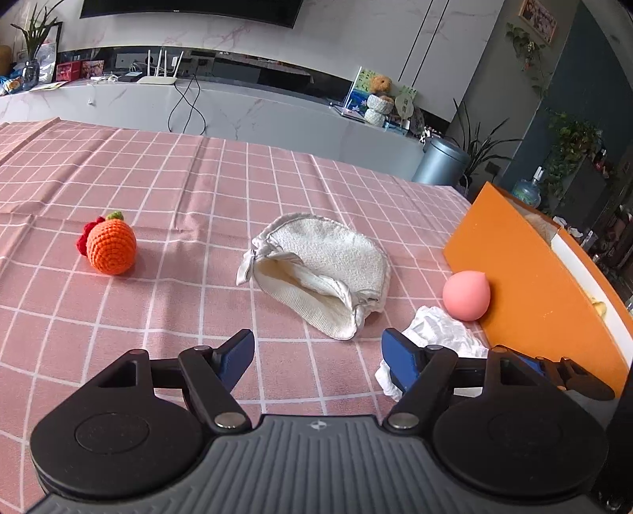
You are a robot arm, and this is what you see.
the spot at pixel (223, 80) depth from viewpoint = 132 centimetres
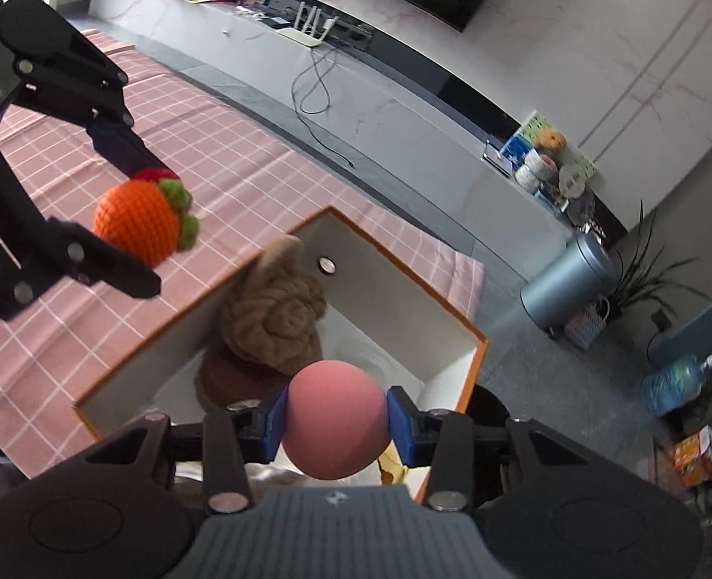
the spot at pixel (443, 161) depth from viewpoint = 148 centimetres
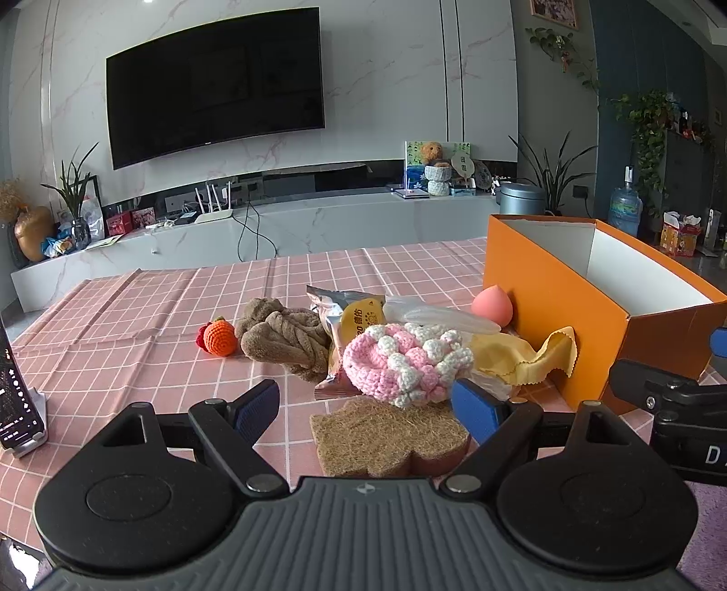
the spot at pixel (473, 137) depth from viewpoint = 177 centimetres
